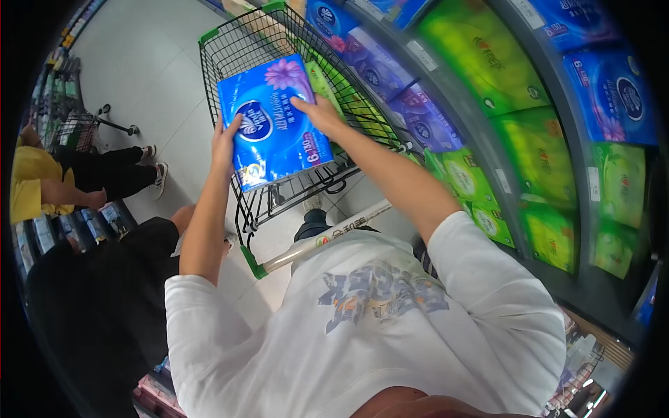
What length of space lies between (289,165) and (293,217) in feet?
3.079

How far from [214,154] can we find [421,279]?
42.7 cm

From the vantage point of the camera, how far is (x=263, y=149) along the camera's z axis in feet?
1.297

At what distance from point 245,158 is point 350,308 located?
0.336 meters

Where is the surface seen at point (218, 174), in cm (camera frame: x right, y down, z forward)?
(-21.9, -6.6, 33.9)

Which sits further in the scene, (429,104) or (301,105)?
(429,104)

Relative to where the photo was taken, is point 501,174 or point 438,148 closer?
point 501,174

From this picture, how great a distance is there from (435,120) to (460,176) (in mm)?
285

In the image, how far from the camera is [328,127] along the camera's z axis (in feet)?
1.212

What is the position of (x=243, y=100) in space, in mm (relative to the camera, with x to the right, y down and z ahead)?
(-201, -230, 370)

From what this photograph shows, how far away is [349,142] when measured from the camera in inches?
14.04

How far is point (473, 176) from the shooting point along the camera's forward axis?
68.0 cm

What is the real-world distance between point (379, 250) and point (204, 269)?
310 millimetres

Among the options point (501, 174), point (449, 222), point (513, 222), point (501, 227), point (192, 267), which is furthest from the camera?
point (501, 227)

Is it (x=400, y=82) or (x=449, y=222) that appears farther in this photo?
(x=400, y=82)

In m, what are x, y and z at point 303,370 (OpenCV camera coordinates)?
(-0.035, 0.155, 0.165)

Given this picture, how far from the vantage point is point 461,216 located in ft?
0.789

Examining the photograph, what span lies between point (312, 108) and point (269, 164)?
13.6cm

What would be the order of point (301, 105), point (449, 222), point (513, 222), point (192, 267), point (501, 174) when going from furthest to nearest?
point (513, 222), point (501, 174), point (301, 105), point (192, 267), point (449, 222)

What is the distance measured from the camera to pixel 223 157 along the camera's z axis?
1.143 ft

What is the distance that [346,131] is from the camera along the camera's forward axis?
35.7 centimetres

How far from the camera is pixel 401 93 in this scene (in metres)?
0.620

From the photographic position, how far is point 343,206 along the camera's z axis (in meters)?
1.371
